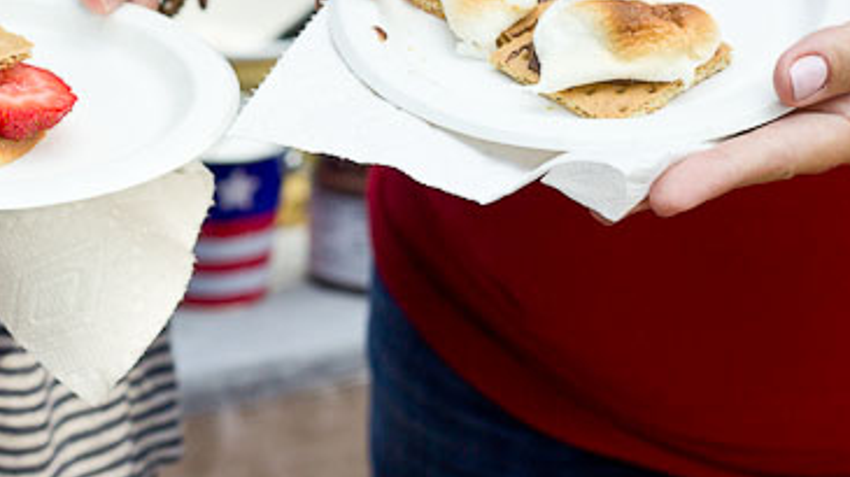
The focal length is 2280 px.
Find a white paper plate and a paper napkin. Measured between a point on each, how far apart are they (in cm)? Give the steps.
White paper plate: pixel (73, 161), depth ≈ 79.6 cm
Paper napkin: pixel (427, 150), depth ≈ 76.6 cm
Gap across the image ≈ 12.2 cm
Depth gap = 79.6 - 76.6 = 3.0 cm
Straight-line distance = √(gap across the image² + depth gap²) = √(12.2² + 3.0²) = 12.6 cm
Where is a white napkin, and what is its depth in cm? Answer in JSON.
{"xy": [45, 252], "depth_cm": 78.1}
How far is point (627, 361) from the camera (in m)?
0.86
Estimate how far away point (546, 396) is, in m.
0.90
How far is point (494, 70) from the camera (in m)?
0.83
